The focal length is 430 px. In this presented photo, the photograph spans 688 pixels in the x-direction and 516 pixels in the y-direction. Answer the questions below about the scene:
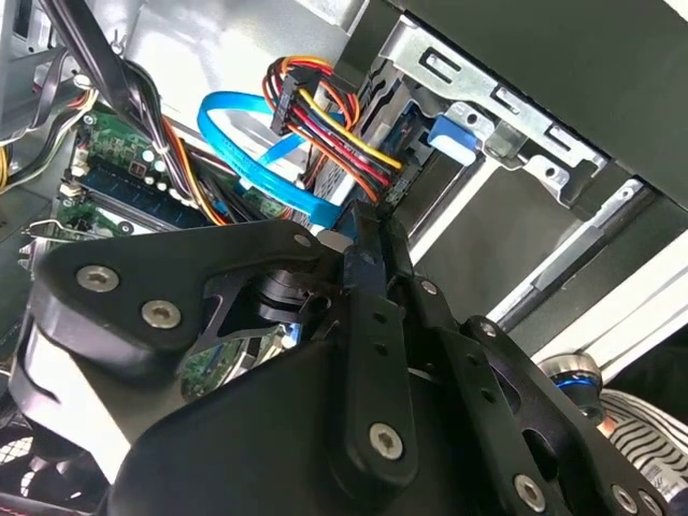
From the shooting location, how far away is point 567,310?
0.165m

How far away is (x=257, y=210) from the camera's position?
10.50 inches

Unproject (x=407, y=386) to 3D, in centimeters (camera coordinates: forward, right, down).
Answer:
(7.5, 1.2, 2.3)

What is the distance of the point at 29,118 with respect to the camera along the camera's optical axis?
8.52 inches

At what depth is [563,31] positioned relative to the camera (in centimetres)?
11.2

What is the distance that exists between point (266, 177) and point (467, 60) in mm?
77

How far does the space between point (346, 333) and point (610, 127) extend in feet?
0.342

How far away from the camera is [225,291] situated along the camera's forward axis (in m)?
0.092

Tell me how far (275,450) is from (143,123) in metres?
0.213

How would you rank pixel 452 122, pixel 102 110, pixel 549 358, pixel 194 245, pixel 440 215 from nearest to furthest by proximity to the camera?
pixel 194 245
pixel 452 122
pixel 440 215
pixel 102 110
pixel 549 358

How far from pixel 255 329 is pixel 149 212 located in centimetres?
21.9

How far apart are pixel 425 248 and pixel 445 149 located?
1.78 inches

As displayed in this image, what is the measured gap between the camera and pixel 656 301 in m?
0.388

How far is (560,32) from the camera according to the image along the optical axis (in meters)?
0.112

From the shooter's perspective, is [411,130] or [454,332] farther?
[411,130]

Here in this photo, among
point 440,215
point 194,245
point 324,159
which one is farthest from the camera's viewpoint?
point 324,159

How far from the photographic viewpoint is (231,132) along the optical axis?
0.999ft

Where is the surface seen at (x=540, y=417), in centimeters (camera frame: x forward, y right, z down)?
(9.8, 4.6, 3.7)

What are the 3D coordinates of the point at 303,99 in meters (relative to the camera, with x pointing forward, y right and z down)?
(0.149, -0.013, -0.055)

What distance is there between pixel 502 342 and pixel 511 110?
0.069 metres

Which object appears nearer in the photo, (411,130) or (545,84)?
(545,84)

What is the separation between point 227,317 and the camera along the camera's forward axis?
102 mm

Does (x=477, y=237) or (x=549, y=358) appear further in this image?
(x=549, y=358)
